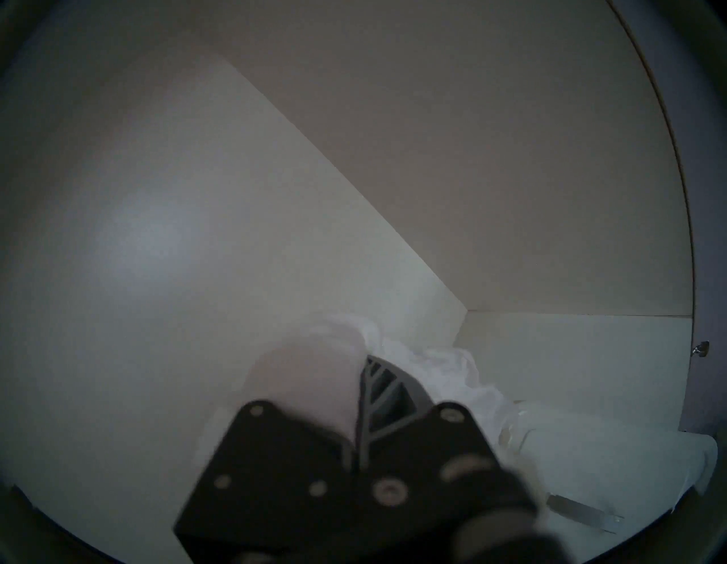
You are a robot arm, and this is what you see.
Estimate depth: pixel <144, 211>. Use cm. Approx. 39.8 cm.
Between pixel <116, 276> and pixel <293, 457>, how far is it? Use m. Approx. 0.478 m.
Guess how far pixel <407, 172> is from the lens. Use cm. Approx. 48.8 cm.
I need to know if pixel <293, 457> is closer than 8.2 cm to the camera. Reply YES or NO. YES.
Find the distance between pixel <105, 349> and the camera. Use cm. Approx. 35.9 cm.
